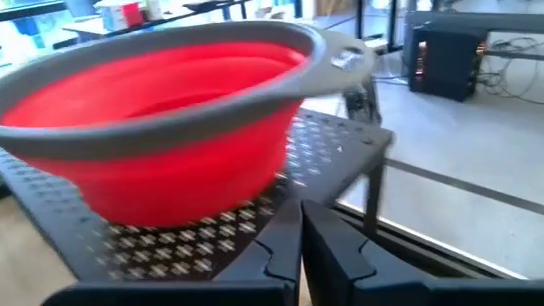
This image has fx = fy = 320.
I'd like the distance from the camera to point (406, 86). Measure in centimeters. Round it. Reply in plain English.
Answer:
From the viewpoint of this photo, point (406, 86) is 271 cm away.
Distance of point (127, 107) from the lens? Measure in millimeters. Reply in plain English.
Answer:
Seen from the camera, point (127, 107) lies at a depth of 260 mm.
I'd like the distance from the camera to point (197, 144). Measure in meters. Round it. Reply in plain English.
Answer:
Point (197, 144) appears at a camera distance of 0.13 m.
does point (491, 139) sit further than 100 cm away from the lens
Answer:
yes
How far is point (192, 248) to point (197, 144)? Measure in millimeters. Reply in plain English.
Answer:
The direct distance between point (192, 248) and point (197, 144) works out to 69 mm.
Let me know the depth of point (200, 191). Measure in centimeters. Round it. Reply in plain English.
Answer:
Point (200, 191) sits 16 cm from the camera.
